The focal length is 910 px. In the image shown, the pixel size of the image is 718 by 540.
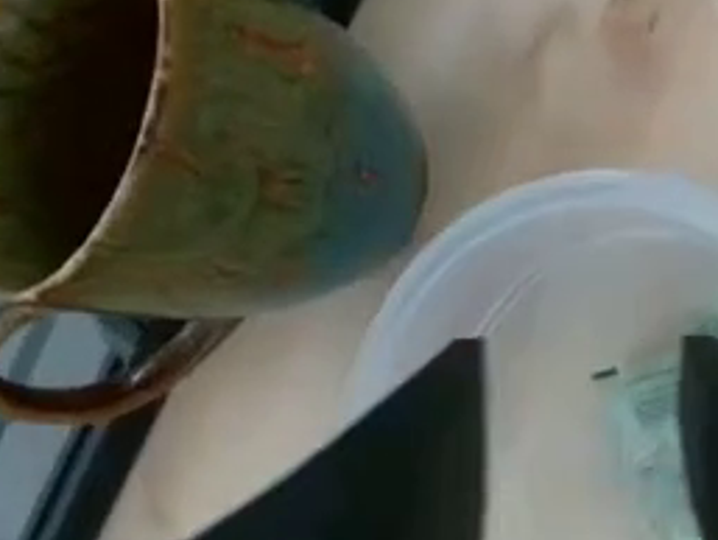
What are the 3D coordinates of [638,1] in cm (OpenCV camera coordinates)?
(8.1, -7.8, 24.9)

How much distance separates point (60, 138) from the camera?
27.3cm

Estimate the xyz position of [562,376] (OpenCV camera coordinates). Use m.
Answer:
(0.058, 0.030, 0.251)

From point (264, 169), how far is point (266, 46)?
29mm

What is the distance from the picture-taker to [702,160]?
231 millimetres

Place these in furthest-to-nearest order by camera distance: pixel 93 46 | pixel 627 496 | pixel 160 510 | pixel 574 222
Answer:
pixel 160 510 > pixel 93 46 > pixel 627 496 > pixel 574 222

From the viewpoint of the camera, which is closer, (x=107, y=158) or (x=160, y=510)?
(x=107, y=158)

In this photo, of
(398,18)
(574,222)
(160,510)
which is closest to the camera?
(574,222)

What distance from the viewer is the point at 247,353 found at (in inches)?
13.38

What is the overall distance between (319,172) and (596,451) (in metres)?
0.105

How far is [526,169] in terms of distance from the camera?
26.9cm

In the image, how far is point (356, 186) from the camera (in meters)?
0.245

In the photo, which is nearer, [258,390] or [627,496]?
[627,496]

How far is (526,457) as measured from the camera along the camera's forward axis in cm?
25.6

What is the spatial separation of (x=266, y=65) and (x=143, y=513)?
0.216 metres

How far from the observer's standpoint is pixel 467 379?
9.4 cm

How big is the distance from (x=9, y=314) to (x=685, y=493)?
173mm

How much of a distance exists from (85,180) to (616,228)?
0.175m

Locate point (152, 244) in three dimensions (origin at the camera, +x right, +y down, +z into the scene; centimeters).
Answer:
(-4.5, -0.6, 21.0)

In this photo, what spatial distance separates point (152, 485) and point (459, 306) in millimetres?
230

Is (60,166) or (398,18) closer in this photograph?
(60,166)

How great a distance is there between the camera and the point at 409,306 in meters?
0.176

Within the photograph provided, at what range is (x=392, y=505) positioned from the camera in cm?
6.7
